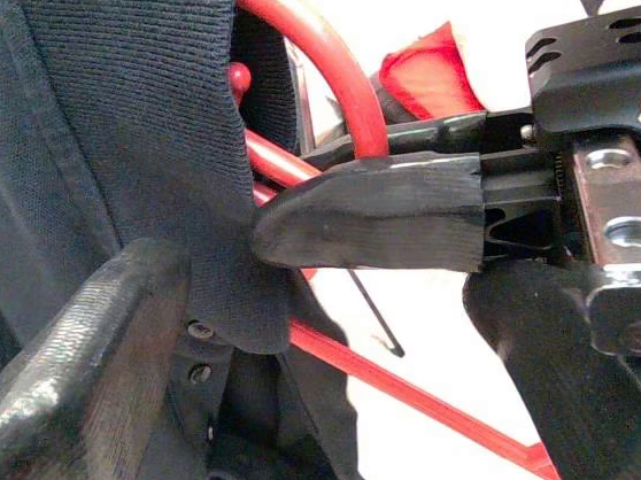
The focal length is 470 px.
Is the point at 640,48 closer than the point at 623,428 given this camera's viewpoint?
No

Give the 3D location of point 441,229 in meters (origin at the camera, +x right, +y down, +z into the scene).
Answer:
(0.024, -0.002, 0.093)

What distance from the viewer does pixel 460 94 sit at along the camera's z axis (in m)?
0.95

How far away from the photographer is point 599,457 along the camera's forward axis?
6.6 centimetres

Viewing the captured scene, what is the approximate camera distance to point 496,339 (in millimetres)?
94

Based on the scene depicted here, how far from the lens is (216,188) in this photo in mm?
116

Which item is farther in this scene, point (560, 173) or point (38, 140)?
point (38, 140)

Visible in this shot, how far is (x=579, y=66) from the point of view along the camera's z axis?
3.72 inches

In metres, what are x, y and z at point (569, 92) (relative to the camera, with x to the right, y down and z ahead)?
(0.048, -0.029, 0.090)

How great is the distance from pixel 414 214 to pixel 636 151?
4.2 cm

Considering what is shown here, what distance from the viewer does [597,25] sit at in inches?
4.21

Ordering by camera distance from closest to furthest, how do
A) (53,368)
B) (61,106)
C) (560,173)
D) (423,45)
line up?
(53,368)
(560,173)
(61,106)
(423,45)

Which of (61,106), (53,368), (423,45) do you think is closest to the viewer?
(53,368)

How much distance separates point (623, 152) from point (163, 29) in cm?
8.8

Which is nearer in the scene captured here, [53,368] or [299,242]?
[53,368]

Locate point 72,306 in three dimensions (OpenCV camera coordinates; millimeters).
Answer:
(-35, 9, 65)

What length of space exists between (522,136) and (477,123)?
13 mm

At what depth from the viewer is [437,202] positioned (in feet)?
0.30

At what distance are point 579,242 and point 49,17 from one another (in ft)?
0.38

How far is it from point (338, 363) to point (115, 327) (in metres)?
0.10

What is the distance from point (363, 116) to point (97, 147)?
6.7 cm

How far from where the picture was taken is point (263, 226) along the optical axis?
0.11 meters

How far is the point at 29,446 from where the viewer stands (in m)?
0.05
